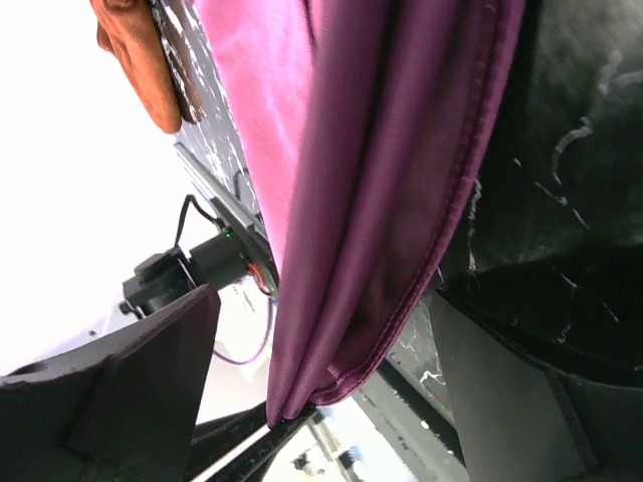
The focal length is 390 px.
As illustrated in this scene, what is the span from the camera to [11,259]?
65.8 cm

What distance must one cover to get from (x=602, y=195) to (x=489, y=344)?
41 mm

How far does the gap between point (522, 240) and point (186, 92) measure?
358 mm

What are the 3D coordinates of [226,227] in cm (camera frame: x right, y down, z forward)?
(-12.4, -2.2, 49.2)

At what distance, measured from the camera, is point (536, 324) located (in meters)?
0.112

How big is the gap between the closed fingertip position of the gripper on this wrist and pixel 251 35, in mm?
108

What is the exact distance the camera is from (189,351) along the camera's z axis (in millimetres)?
117

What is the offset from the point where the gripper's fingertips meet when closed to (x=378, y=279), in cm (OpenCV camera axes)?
(1.8, -0.9, -2.5)

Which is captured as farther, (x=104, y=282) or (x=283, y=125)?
(x=104, y=282)

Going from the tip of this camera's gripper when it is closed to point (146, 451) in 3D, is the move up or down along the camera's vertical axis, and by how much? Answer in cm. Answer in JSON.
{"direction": "down", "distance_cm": 2.8}

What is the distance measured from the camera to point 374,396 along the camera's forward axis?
12.43 inches

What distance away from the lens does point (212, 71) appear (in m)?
0.262

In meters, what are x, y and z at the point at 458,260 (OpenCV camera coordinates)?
(0.044, 0.005, 0.129)

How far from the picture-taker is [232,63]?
0.570ft

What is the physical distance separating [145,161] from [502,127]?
27.73 inches

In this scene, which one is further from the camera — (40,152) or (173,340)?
(40,152)

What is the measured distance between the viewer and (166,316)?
10.9 centimetres

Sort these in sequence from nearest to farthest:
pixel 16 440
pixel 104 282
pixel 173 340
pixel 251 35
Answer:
pixel 16 440 < pixel 173 340 < pixel 251 35 < pixel 104 282

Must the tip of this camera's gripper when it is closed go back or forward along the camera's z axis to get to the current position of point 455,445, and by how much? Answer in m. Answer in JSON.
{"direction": "forward", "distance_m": 0.076}

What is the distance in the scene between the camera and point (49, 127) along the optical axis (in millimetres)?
586

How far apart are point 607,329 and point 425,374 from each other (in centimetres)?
12.4

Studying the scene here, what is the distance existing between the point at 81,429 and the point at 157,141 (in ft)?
2.271

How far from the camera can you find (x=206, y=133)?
15.14 inches

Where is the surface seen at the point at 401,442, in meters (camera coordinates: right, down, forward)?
(0.060, 0.156, 0.310)

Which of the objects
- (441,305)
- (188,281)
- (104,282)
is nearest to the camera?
(441,305)

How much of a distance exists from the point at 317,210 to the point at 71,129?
0.661m

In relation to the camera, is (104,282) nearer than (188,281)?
No
